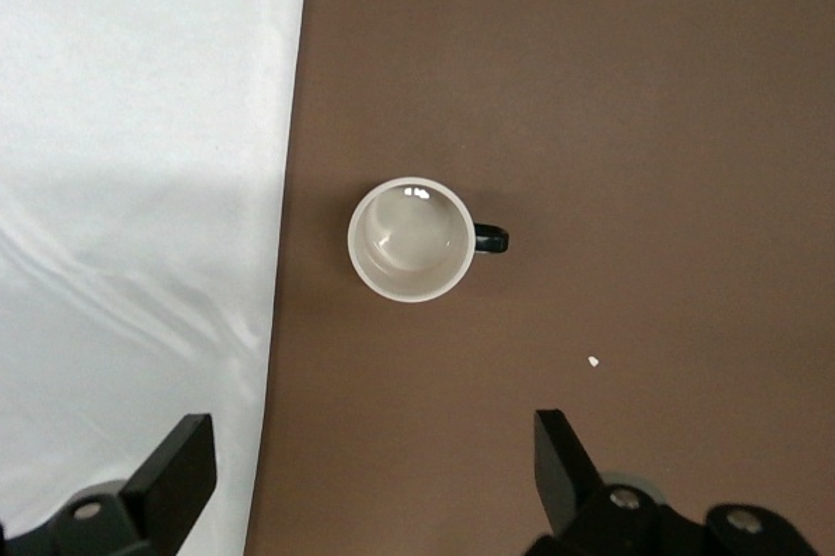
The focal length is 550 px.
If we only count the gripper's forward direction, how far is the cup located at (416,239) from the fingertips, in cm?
32.4 cm.
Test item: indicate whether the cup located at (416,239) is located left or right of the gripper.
Right.
